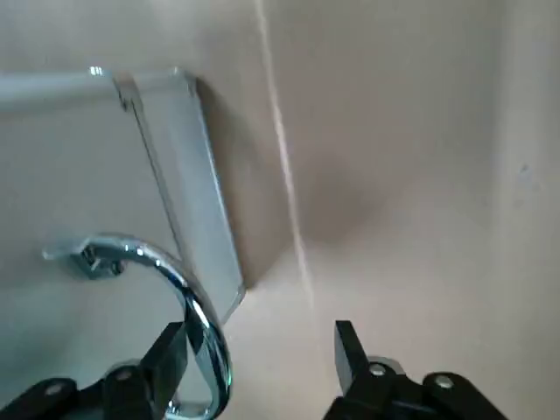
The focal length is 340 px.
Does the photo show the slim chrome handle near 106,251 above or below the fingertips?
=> Above.
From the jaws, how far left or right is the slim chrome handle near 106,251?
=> 7.3 centimetres to the left.
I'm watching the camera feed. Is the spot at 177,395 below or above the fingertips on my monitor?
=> Below.
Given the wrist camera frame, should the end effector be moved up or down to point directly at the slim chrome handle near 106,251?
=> Up.
